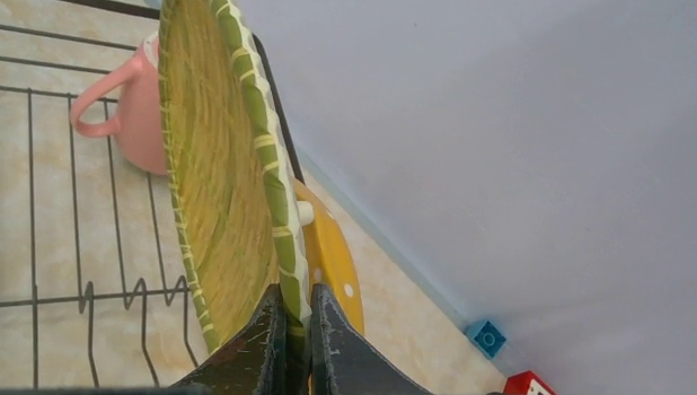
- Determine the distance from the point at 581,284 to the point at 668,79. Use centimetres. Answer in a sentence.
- The distance from the point at 581,284 to the point at 668,79 is 20.0 cm.
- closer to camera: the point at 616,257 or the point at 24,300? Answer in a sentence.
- Of the point at 616,257 and the point at 24,300, the one in front from the camera's view is the point at 24,300.
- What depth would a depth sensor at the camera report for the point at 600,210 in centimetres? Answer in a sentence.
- The depth of the point at 600,210 is 43.6 cm.
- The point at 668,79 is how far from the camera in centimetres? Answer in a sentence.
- The camera sees the point at 668,79 at a depth of 36.8 cm.
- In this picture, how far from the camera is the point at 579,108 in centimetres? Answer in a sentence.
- The distance from the camera to the point at 579,108 is 40.8 cm.
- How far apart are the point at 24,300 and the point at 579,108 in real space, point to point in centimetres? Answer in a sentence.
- Going straight from the point at 24,300 to the point at 579,108 covers 45.2 cm.
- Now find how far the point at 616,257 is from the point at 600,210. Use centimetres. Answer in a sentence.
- The estimated distance from the point at 616,257 to the point at 600,210 is 4.8 cm.
